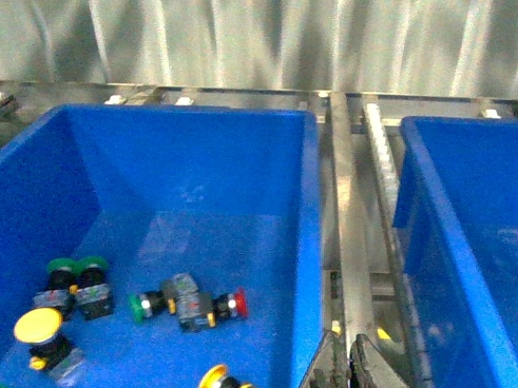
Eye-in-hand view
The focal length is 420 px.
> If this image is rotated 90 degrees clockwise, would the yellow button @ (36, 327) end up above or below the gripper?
above
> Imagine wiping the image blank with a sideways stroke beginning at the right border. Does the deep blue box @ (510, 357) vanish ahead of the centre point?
yes
